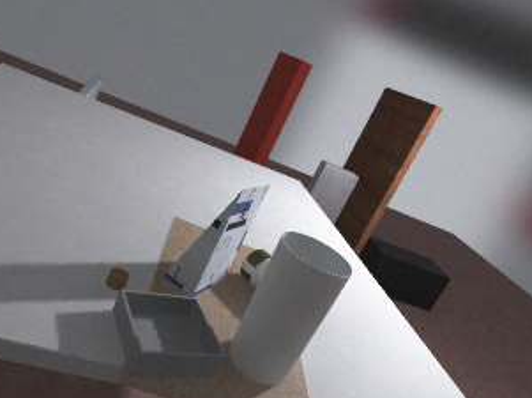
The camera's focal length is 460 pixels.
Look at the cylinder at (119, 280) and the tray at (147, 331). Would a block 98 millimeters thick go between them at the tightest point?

no

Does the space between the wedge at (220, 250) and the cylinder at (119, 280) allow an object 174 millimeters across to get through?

no

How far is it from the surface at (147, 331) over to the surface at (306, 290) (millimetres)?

225 millimeters

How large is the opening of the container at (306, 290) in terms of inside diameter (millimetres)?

106 millimeters

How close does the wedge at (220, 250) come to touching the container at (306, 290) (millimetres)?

98 millimeters

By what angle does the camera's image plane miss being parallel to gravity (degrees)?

16°

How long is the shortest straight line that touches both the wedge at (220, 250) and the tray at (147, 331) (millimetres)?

54 millimeters

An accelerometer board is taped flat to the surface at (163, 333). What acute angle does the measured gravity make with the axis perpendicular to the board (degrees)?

0°

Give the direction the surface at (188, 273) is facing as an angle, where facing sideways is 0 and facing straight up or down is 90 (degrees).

0°

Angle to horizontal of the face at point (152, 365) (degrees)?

90°

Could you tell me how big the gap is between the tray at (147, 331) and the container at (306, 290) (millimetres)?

38 millimeters

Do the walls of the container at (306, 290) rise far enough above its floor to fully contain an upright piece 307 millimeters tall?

no

